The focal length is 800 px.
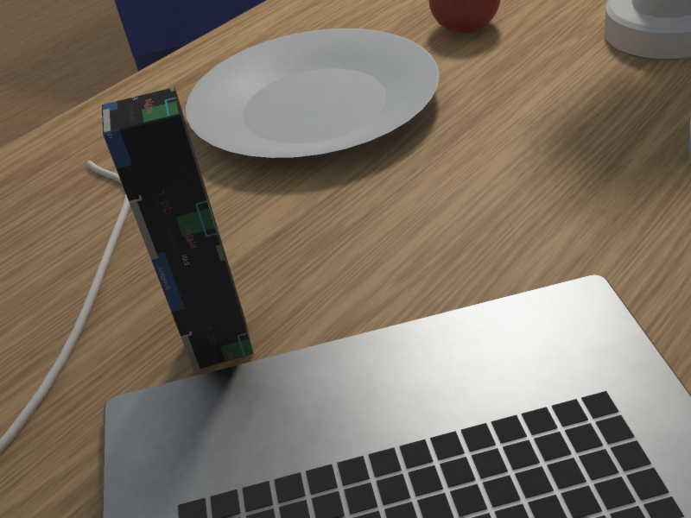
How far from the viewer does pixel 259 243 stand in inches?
25.98

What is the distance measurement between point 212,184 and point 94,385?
24.0 cm

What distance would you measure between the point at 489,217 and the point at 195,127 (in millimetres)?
303

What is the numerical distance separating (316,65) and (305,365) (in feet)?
1.450

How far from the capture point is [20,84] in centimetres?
292.5

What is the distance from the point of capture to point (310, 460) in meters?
0.476

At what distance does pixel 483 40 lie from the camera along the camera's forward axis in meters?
0.879

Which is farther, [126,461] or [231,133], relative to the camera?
[231,133]

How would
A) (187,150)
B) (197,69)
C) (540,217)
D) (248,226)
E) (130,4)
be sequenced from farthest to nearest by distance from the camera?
(130,4) > (197,69) > (248,226) > (540,217) > (187,150)

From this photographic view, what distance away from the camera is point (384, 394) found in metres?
0.506

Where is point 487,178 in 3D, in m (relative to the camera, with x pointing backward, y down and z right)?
(-0.686, -0.069, 0.122)

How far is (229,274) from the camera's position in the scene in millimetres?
516

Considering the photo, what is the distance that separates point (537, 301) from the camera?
55.0 cm

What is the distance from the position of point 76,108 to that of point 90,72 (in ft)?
7.205

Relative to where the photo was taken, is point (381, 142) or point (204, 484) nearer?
point (204, 484)

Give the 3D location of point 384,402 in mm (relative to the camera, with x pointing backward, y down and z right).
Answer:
(-501, 90, 25)

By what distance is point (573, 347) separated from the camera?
1.689 feet
